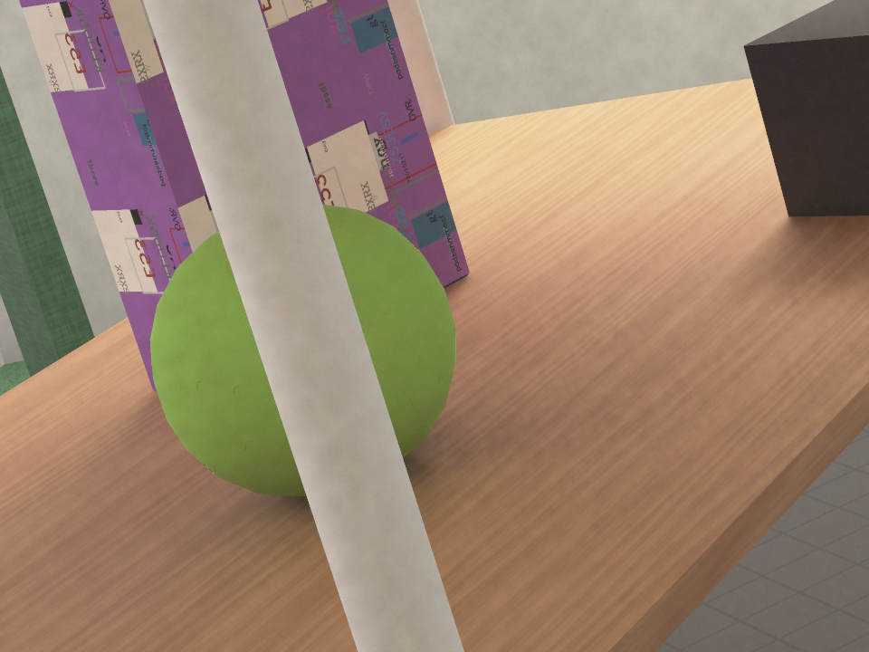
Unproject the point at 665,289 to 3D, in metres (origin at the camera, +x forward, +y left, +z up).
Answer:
(0.615, -0.057, 0.009)

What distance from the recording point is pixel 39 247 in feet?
11.08

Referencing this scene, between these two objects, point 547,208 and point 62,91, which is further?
point 547,208

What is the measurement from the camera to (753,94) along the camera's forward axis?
79.1cm

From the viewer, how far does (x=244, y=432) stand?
516 mm

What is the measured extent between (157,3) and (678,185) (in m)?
0.38

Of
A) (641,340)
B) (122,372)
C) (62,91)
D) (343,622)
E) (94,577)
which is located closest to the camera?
(343,622)

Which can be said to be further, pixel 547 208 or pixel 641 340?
pixel 547 208

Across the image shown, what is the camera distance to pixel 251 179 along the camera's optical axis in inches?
13.74

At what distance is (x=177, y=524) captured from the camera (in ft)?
1.81

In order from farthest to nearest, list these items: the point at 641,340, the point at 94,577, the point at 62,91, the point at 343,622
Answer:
the point at 62,91 → the point at 641,340 → the point at 94,577 → the point at 343,622

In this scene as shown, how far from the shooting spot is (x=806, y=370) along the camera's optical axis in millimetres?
527

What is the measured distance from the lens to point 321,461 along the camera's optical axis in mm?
361

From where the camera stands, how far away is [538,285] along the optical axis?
25.68 inches

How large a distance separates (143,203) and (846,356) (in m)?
0.19

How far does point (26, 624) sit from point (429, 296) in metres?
0.11

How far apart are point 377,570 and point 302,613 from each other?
11.7 centimetres

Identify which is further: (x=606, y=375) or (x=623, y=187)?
(x=623, y=187)

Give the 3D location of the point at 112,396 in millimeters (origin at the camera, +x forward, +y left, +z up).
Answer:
(672, 87, -19)

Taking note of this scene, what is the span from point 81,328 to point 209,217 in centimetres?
282.5

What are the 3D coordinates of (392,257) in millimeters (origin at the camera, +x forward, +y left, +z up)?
(524, 9, 14)

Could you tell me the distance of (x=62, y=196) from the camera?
443.1cm

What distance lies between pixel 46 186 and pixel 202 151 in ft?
13.59
